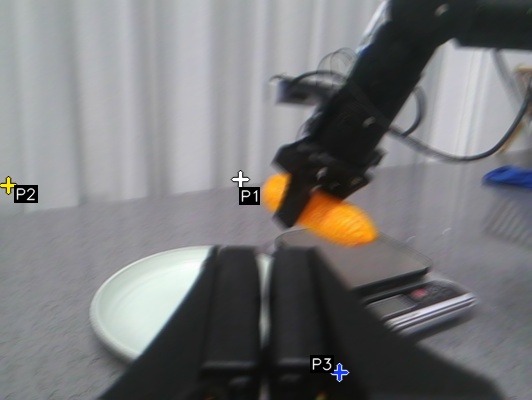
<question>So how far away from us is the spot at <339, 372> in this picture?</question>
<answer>7.0 cm.</answer>
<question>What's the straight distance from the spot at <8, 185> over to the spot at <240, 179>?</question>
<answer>40.9 cm.</answer>
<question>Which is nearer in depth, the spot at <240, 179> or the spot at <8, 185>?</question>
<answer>The spot at <8, 185>.</answer>
